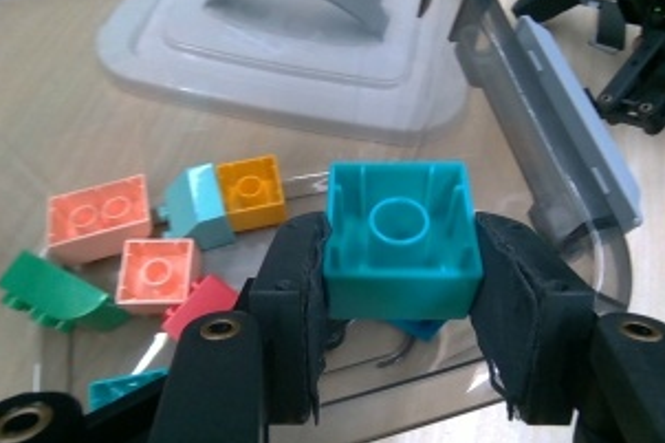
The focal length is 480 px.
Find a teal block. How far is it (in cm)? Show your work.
Position in the image: (194, 212)
Edges: (181, 172), (204, 248)
Size in pixels = √((204 - 181)² + (248 - 172)²) = 79 px
Real size ≈ 4.0 cm
Distance from the camera = focal length × real size / size in pixels = 480 × 4.0 / 79 = 24.3 cm
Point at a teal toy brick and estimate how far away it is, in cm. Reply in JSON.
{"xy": [401, 261], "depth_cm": 10.7}
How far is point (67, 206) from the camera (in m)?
0.24
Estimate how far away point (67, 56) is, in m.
0.31
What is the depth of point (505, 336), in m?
0.09
